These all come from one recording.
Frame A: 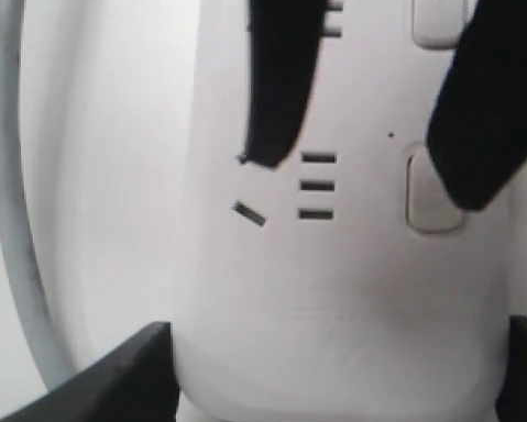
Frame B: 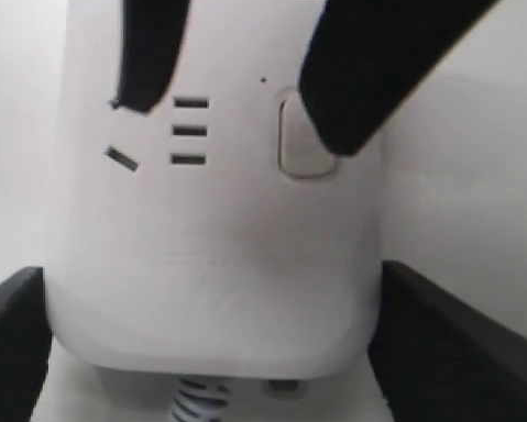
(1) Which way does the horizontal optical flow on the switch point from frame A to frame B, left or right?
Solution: left
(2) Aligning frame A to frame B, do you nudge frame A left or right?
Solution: left
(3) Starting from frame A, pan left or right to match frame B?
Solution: right
